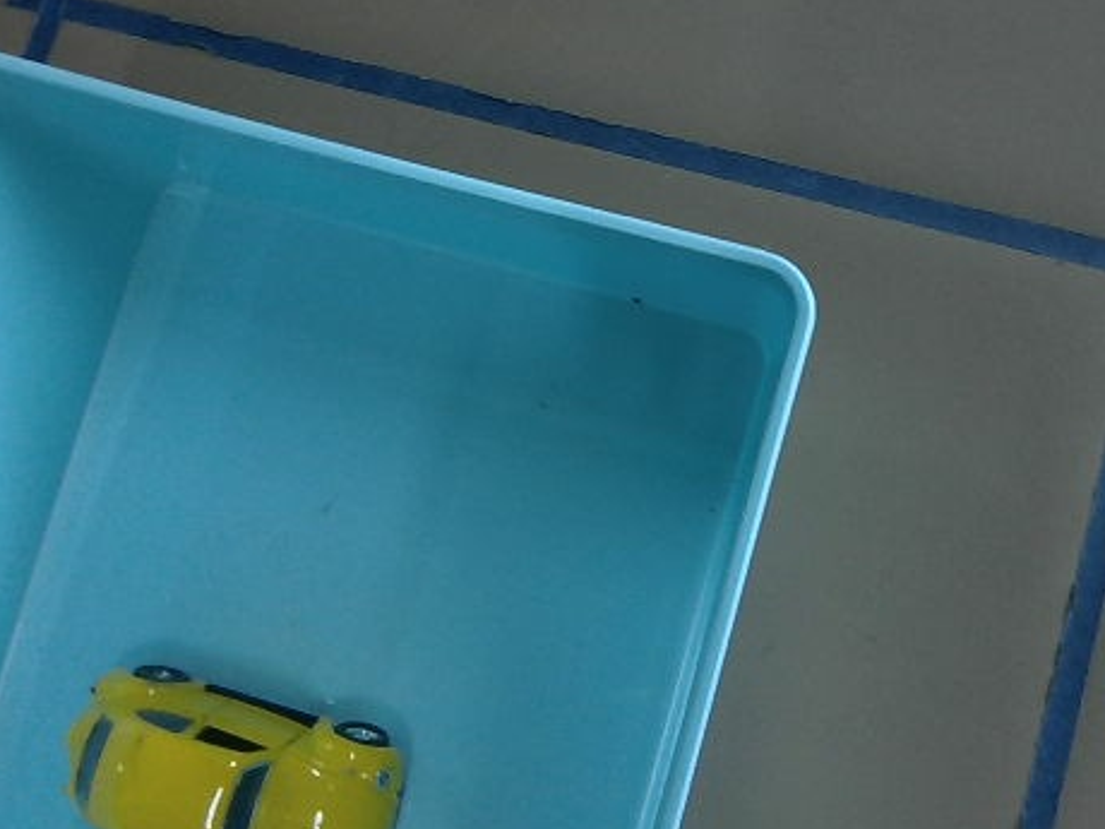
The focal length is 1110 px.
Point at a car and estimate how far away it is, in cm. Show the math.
Position in the image: (200, 774)
Edges: (68, 735), (391, 826)
Size in pixels = sqrt((391 - 68)**2 + (826 - 735)**2) = 336 px
Actual size ~ 10.4 cm
Depth = focal length * actual size / size in pixels = 1110 * 10.4 / 336 = 34.4 cm
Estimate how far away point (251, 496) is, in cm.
37.8
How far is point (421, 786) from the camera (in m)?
0.363
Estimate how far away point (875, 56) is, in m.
0.386
